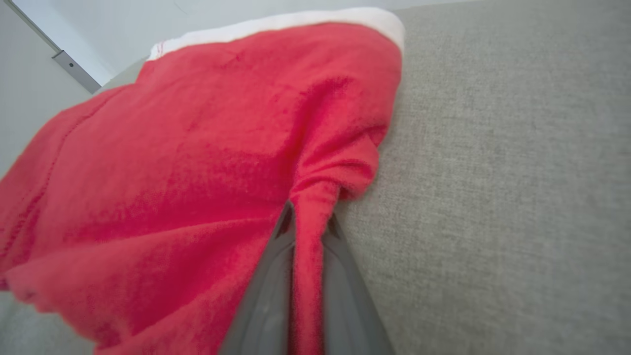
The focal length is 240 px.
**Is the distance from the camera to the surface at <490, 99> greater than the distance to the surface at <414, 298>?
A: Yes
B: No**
A

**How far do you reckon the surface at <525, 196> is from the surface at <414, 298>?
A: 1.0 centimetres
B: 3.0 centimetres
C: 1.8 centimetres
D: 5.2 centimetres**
D

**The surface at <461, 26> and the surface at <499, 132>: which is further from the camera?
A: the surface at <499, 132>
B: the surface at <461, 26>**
B

